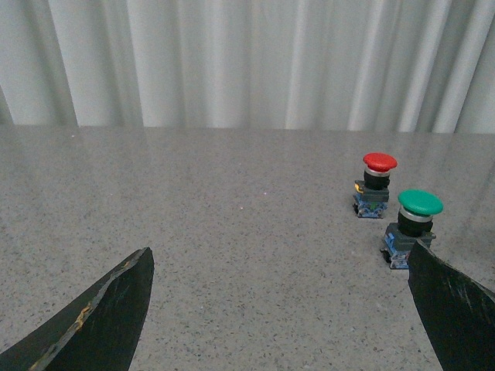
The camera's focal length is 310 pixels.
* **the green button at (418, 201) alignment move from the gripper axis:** 15 cm to the right, then 8 cm down
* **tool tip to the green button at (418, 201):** 24 cm
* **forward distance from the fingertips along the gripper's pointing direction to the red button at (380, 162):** 24 cm
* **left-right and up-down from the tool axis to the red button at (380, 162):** 14 cm to the right, then 8 cm down
